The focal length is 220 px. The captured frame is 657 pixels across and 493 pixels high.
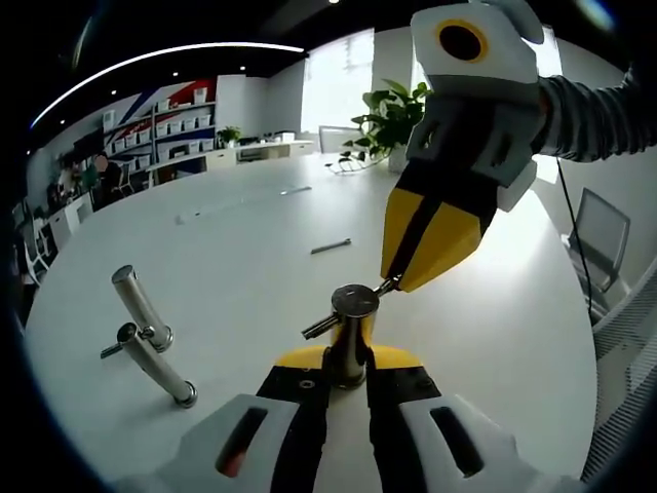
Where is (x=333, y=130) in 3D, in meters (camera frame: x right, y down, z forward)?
(-0.080, -0.950, 1.530)

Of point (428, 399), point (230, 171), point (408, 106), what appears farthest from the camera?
point (230, 171)

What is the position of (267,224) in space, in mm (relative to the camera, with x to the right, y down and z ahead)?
(-110, -39, 300)

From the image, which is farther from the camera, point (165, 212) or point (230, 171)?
point (230, 171)

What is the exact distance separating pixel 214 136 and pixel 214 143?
20.1 cm

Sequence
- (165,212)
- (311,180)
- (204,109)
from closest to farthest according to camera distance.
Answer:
1. (165,212)
2. (311,180)
3. (204,109)

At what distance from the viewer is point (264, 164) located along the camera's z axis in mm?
823

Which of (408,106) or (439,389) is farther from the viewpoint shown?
(408,106)

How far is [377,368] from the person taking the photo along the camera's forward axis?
0.270 feet

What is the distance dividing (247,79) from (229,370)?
6052 millimetres

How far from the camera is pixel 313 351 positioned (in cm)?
9.6

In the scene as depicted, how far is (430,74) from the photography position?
0.310 ft

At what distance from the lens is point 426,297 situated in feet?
0.60

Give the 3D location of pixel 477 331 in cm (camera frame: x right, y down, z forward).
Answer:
(11.2, 6.7, 14.7)

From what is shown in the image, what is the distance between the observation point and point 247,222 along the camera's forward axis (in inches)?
11.94

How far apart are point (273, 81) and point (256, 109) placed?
2.845 feet

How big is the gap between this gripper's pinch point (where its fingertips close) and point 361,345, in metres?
0.03

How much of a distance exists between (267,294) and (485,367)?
0.608 feet

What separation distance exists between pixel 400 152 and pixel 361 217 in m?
0.46

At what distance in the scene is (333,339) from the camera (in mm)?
94

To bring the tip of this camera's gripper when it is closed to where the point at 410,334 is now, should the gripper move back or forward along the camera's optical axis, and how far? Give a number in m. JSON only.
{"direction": "forward", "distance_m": 0.032}

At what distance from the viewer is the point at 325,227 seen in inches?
11.73

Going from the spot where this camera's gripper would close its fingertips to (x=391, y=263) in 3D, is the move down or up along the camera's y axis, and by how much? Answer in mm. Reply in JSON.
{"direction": "up", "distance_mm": 53}

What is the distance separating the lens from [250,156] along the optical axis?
3.61m

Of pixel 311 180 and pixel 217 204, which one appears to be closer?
pixel 217 204

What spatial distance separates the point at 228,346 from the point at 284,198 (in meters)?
0.33

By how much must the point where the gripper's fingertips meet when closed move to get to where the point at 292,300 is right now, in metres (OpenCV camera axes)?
(-0.046, -0.018, 0.058)
